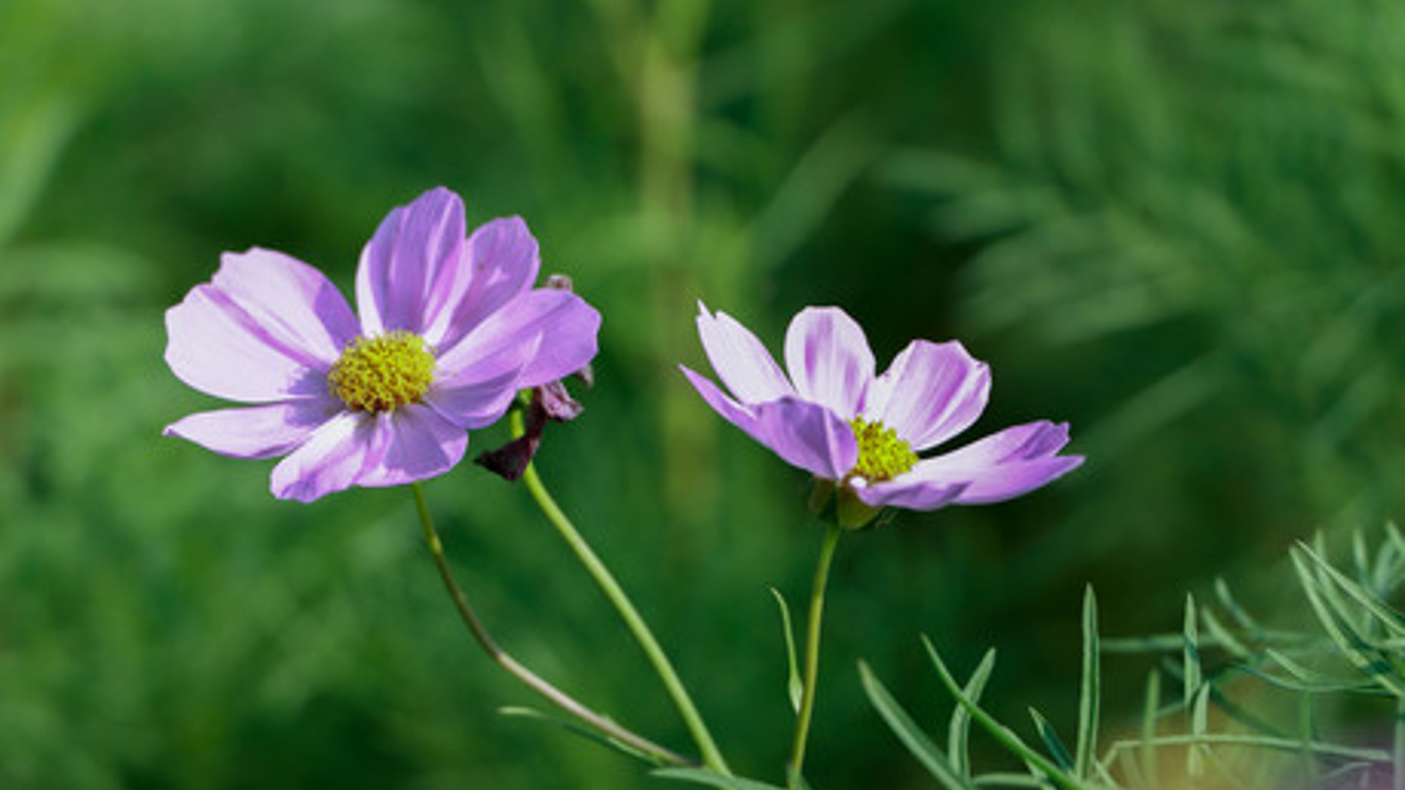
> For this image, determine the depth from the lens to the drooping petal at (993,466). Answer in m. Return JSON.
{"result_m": 0.400}
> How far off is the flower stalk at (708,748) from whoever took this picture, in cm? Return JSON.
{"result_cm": 38.8}
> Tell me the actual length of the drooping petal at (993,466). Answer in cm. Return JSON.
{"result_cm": 3.6}
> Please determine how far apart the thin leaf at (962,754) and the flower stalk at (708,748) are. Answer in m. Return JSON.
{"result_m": 0.044}
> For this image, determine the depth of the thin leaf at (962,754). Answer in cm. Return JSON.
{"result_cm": 39.6}
